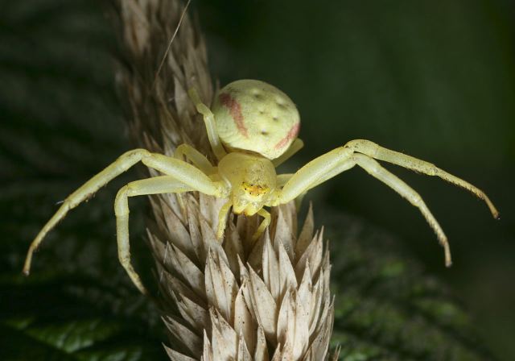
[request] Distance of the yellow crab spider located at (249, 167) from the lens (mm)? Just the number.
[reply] 47
